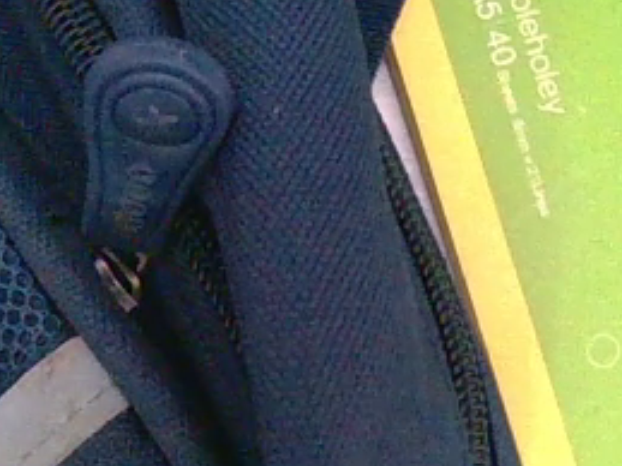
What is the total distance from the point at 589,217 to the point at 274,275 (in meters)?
0.093

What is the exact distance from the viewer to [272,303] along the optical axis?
10.3 cm

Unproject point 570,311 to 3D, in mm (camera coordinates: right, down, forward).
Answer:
(49, 15, 177)

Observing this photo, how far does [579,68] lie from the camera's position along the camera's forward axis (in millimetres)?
178

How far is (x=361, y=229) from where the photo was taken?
0.350ft

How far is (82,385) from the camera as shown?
12.4cm

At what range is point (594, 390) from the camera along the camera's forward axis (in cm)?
17.6

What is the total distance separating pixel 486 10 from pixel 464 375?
0.241 ft

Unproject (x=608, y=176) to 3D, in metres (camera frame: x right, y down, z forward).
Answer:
(0.056, -0.010, 0.177)

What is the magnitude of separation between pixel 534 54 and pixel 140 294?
92 mm

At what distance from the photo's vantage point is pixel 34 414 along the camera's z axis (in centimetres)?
12.4

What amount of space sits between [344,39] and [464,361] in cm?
5.6

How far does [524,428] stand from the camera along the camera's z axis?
0.574 feet

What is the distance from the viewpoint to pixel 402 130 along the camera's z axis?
0.180m

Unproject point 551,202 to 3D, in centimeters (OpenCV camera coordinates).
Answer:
(4.5, -0.5, 17.7)

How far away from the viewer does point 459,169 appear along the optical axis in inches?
6.98
